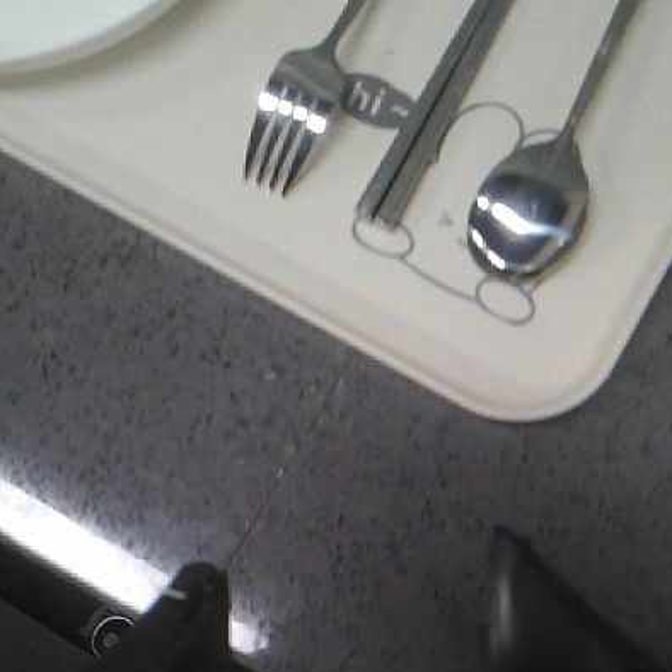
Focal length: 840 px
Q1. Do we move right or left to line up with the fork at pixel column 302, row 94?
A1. left

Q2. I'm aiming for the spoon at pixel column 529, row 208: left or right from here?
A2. right

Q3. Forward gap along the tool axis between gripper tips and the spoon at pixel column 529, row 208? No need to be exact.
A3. roughly 18 centimetres

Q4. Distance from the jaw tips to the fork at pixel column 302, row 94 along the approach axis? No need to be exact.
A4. roughly 20 centimetres

